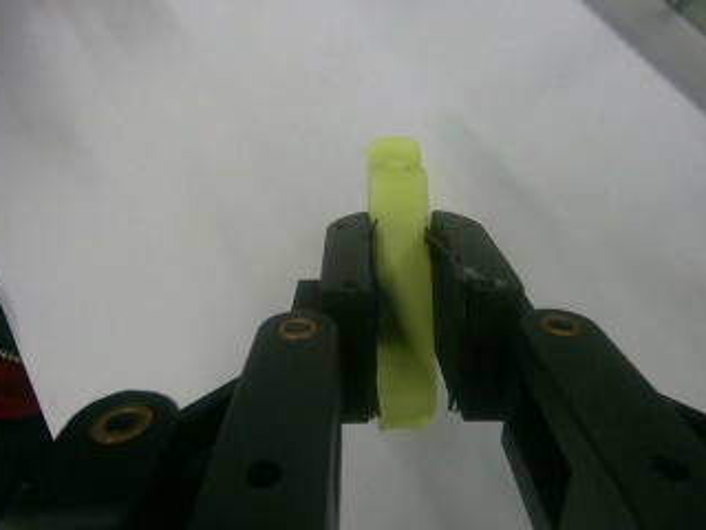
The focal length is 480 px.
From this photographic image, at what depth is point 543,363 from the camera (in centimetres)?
6.5

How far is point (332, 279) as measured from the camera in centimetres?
8.0

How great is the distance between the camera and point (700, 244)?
0.378ft

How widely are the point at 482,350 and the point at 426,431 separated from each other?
65 millimetres

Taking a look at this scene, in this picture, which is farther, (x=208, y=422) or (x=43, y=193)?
(x=43, y=193)

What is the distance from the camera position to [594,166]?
12.7cm

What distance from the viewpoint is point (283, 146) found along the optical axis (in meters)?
0.164

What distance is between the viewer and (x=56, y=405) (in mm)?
186

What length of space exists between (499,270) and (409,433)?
0.074 metres

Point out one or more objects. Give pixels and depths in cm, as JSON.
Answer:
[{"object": "small plastic clip", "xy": [400, 290], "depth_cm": 9.4}]

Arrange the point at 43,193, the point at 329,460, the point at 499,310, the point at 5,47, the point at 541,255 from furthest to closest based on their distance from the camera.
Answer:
1. the point at 5,47
2. the point at 43,193
3. the point at 541,255
4. the point at 499,310
5. the point at 329,460

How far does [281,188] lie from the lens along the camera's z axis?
163 millimetres

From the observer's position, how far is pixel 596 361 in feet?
0.214

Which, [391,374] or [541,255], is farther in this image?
[541,255]

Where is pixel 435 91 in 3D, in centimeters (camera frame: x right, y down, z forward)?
(2.6, -5.3, 14.7)

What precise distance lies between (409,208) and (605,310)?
63mm

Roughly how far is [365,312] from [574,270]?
2.94 inches

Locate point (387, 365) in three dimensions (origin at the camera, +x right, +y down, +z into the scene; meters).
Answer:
(0.007, 0.019, 0.092)
